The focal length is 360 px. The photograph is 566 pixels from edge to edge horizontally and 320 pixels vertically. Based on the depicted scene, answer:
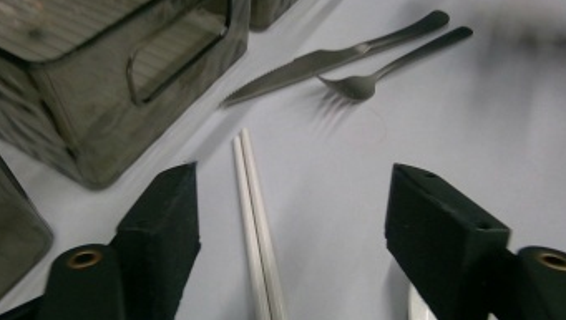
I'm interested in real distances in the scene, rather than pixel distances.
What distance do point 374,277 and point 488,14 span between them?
0.296 meters

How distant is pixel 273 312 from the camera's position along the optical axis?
0.500ft

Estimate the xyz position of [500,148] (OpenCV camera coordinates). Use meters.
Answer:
(0.137, -0.007, 0.235)

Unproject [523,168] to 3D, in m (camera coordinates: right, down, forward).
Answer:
(0.146, 0.005, 0.226)

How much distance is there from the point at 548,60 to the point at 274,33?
0.739 ft

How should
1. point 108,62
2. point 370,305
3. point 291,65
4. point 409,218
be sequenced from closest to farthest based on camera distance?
point 409,218
point 108,62
point 370,305
point 291,65

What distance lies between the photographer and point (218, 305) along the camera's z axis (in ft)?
0.494

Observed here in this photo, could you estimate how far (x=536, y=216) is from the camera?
0.672ft

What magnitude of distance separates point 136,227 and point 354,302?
121 millimetres

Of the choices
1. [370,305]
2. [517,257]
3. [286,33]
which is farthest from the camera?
[286,33]

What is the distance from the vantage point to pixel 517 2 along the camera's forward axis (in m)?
0.364

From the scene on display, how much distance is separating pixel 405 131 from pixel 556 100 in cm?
13.2

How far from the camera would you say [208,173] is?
0.630 feet

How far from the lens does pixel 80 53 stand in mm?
123

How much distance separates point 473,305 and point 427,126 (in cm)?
18.0

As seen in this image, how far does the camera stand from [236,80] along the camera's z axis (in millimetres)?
242

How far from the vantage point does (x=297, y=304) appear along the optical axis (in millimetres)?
156

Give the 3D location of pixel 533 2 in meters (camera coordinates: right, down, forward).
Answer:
(0.245, -0.154, 0.368)

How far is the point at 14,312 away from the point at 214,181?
0.132m

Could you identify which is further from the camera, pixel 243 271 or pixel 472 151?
pixel 472 151

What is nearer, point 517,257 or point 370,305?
point 517,257

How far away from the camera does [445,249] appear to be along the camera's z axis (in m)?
0.077

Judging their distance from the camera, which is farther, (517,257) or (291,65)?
(291,65)
